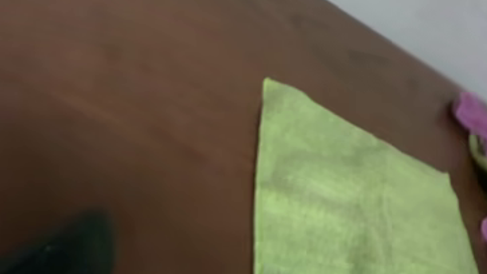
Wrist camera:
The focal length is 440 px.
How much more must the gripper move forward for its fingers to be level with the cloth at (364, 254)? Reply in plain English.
Only counting the approach direction, the cloth at (364, 254) is forward of the fingertip plane by 20.4 cm.
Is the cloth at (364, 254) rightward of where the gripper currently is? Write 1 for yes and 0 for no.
1
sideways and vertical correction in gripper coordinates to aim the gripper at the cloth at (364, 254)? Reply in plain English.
To line the gripper up with the cloth at (364, 254) in its own frame, it should move 4.9 cm to the right and 23.7 cm down.
